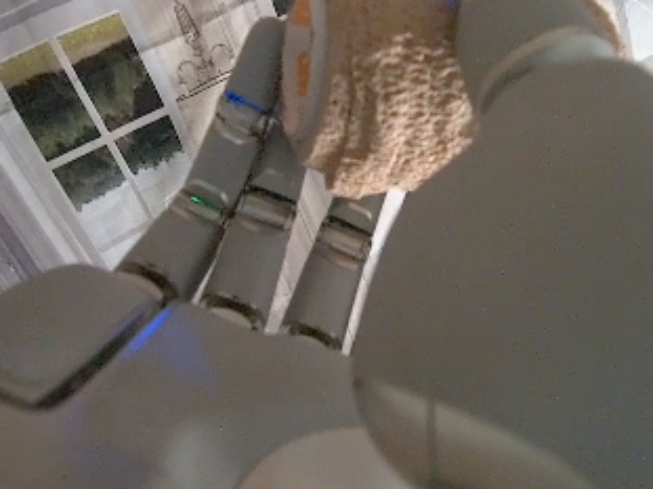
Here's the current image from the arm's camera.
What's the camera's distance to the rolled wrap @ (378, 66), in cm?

9.5cm

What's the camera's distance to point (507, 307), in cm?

5.2cm

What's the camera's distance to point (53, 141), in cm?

61.6cm

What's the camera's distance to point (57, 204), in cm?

63.8cm

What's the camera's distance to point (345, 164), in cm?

10.8cm

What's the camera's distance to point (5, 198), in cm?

61.3cm

